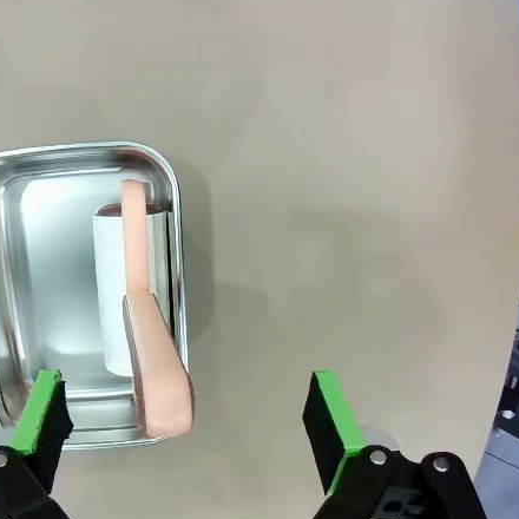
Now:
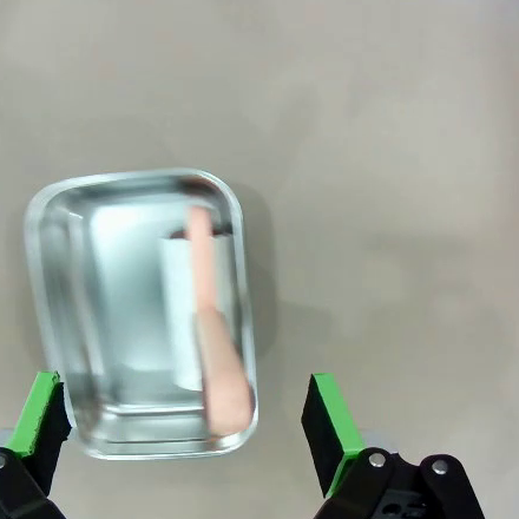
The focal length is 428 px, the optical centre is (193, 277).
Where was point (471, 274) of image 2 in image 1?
[410, 260]
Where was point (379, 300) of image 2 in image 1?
[316, 283]
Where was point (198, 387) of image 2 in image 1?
[129, 373]
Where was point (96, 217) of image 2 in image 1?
[24, 191]
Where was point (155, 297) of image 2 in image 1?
[84, 277]
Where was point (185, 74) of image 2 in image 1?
[127, 42]
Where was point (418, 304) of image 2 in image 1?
[355, 289]
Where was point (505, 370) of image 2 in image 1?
[441, 357]
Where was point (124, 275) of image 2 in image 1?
[52, 252]
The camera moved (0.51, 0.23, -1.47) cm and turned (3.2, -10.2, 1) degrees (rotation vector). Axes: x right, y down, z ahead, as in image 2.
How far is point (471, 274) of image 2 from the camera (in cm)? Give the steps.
Same point in image 1: (410, 260)
Lens distortion: too large to triangulate
Depth ≈ 30.4 cm
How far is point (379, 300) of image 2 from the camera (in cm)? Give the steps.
Same point in image 1: (316, 283)
Lens distortion: too large to triangulate
Depth ≈ 31.1 cm
